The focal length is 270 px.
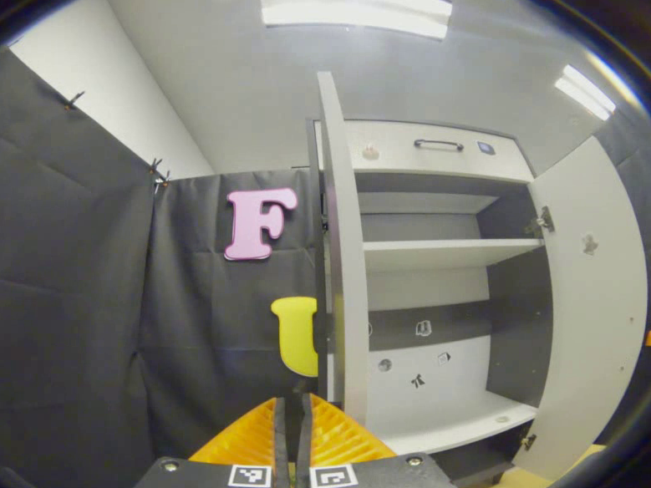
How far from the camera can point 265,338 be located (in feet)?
2.375

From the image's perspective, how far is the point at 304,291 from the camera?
0.785 metres

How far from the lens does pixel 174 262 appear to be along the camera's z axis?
793mm

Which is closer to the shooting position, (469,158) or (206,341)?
(469,158)

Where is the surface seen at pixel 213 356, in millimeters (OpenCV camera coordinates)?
(-331, 385, 688)

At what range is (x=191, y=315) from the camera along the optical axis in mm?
733

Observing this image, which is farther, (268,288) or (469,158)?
(268,288)

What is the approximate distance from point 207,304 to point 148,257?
31.5cm

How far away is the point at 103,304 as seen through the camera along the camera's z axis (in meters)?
0.629

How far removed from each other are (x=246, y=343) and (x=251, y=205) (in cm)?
52.1

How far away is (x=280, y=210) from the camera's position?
0.898m

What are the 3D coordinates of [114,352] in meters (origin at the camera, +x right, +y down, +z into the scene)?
(-0.681, 0.396, 0.600)

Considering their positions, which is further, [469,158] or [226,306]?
[226,306]

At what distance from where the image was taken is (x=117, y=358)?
0.596m

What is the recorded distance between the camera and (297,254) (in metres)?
0.831

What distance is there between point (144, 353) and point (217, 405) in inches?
12.47

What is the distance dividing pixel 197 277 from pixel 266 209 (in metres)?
0.352

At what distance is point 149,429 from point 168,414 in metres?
0.133

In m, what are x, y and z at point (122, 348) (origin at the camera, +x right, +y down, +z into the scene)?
(-0.654, 0.380, 0.622)

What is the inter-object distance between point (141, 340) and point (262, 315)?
0.449 meters

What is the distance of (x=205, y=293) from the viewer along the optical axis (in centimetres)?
76.3
